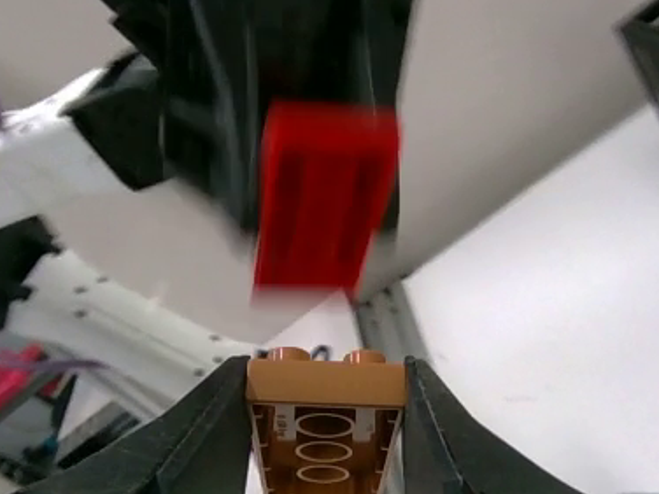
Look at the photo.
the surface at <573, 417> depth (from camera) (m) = 0.524
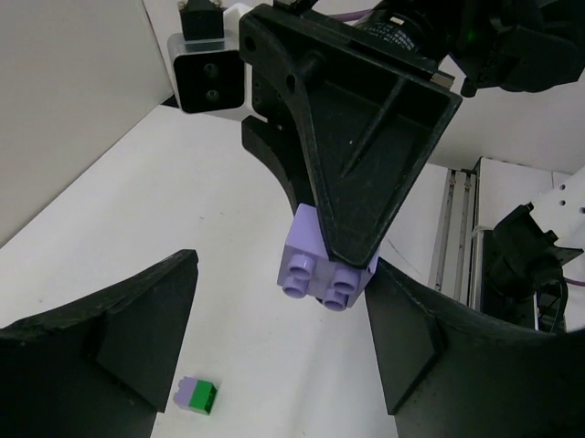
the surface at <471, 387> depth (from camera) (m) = 0.061
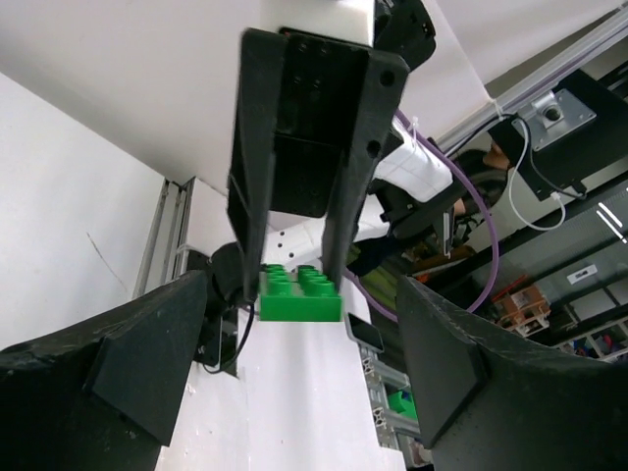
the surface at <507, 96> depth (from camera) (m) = 0.719
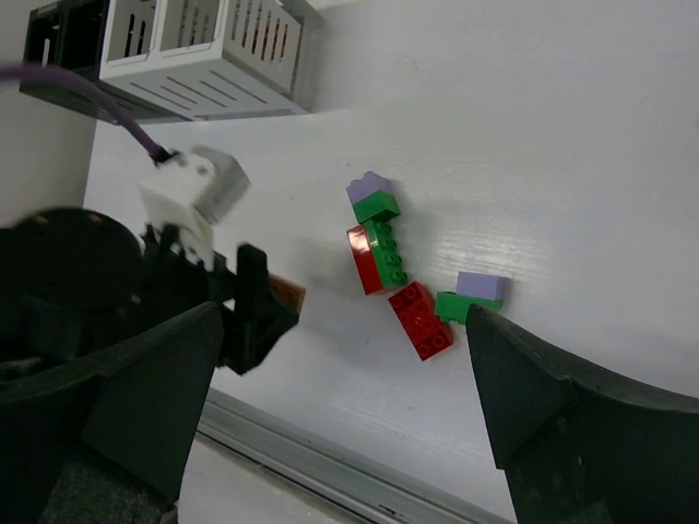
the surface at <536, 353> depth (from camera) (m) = 0.097
